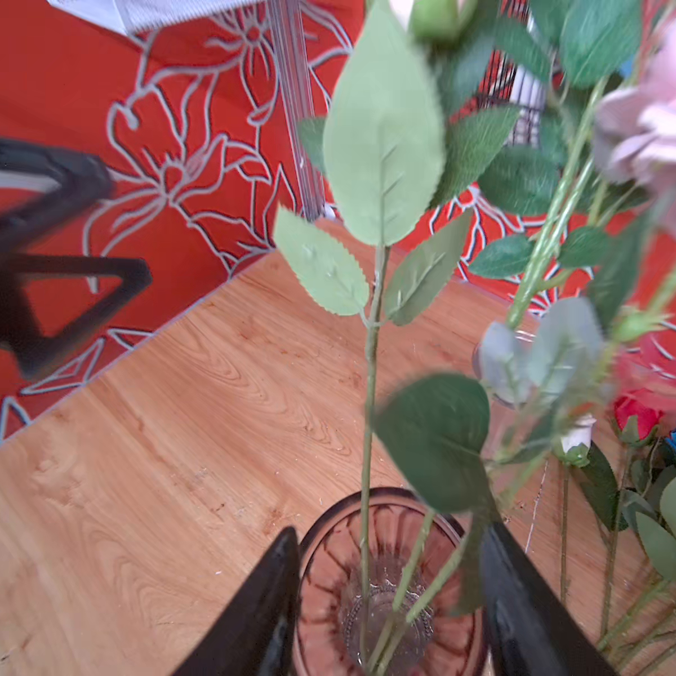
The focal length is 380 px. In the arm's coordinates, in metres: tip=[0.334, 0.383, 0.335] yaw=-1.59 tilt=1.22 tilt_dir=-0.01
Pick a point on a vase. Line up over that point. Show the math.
Vase: at (441, 649)
Going straight down, the gripper lands at: (399, 661)
Offset right in the picture ≈ 0.021 m
Offset up in the picture ≈ -0.010 m (measured in the arm's xy plane; from this camera angle, the point appears above the landing spot)
Picture right, in the arm's axes = (cos(yaw), sin(yaw)) = (cos(-1.59), sin(-1.59)) = (-0.019, -1.000)
Picture up, in the arm's axes = (-sin(yaw), cos(yaw)) = (1.000, -0.019)
Move = offset right × picture right + offset up × picture up = 0.021 × (-0.019, -1.000) + (-0.010) × (1.000, -0.019) = (-0.010, -0.021) m
Goal = tip + move = (0.334, 0.383) + (-0.010, -0.021) = (0.324, 0.362) m
Distance to move = √((-0.010)² + (-0.021)²) = 0.023 m
Lined up before the move (within 0.02 m)? 0.023 ≥ 0.02, so no
